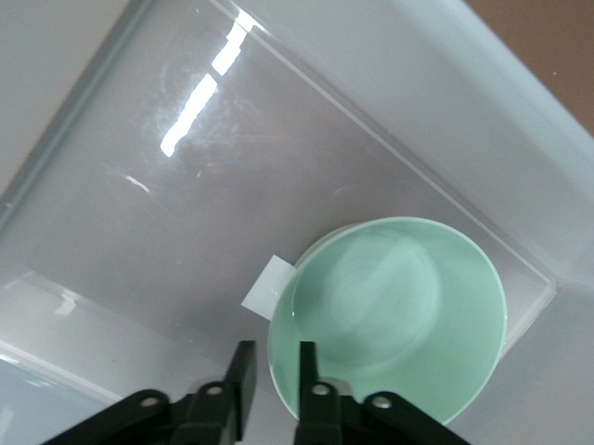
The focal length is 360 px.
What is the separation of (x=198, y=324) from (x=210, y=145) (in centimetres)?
10.0

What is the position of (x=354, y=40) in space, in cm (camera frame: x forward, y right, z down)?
(18.0, 2.7, -9.4)

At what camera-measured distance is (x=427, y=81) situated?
0.621ft

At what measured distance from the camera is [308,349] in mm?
152

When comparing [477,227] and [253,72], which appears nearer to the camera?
[253,72]

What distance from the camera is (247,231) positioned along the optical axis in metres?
0.20

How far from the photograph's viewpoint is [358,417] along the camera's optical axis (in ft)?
0.36

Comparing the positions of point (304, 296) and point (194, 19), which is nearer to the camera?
point (194, 19)

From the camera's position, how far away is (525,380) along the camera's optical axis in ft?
0.74

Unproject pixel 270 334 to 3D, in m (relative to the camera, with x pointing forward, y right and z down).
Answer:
(0.172, -0.014, 0.052)

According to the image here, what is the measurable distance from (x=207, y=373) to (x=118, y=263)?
0.08 meters

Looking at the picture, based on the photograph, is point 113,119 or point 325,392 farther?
point 113,119

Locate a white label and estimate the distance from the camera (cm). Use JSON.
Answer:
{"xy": [266, 288], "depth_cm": 20.5}

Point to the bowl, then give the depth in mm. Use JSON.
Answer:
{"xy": [399, 316], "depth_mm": 220}

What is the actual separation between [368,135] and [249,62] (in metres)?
0.07

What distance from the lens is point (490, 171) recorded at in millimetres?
206

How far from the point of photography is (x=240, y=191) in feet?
0.62

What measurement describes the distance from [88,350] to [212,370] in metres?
0.07

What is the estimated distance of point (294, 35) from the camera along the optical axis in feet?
0.58
